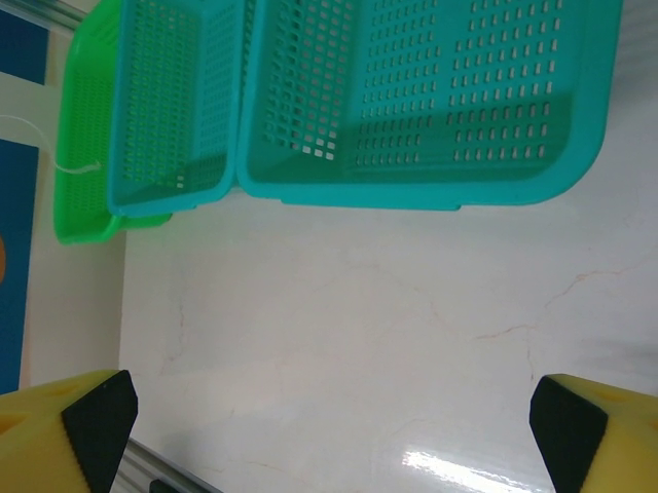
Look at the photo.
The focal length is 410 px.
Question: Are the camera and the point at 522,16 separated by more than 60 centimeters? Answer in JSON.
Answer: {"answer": false}

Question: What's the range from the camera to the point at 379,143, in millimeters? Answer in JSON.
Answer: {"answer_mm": 369}

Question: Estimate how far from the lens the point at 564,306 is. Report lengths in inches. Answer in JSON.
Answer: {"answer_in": 10.5}

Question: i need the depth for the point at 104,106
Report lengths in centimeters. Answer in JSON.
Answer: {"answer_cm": 72.5}

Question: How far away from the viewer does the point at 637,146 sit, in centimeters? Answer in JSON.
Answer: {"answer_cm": 24.9}

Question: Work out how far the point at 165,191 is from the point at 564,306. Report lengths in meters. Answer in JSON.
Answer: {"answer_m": 0.484}

